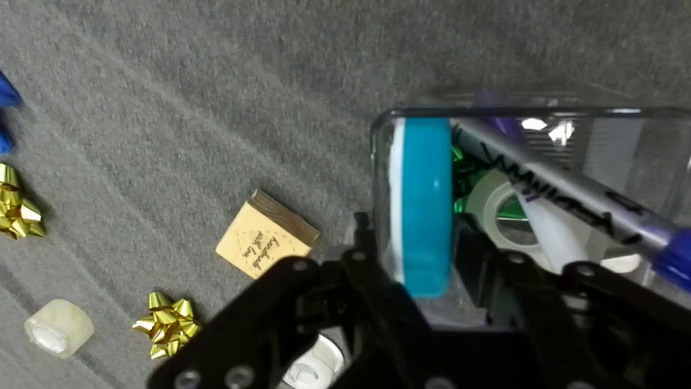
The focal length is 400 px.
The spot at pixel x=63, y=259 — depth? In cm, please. Roughly 36 cm.
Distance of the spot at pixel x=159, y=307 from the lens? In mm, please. 336 mm from the camera.
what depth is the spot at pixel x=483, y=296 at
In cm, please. 14 cm or so.
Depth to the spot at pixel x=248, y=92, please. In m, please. Its depth is about 0.24 m.
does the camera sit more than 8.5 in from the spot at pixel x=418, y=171 No
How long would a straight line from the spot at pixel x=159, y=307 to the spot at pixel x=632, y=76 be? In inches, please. Around 14 in, point to point.
